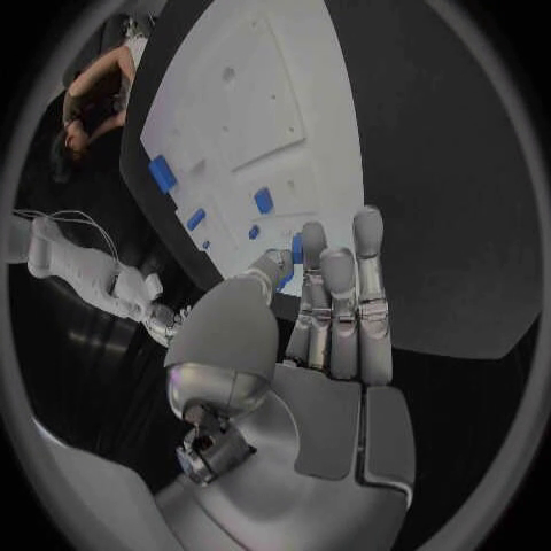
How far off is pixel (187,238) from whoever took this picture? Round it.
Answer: around 16 inches
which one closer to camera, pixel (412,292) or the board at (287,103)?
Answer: the board at (287,103)
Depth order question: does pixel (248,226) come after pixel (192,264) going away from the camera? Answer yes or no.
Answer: no
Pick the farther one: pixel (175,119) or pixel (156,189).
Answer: pixel (156,189)
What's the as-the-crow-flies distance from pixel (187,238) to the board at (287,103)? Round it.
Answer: around 16 inches
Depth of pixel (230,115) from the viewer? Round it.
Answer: around 5 inches
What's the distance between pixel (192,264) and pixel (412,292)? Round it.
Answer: around 25 inches
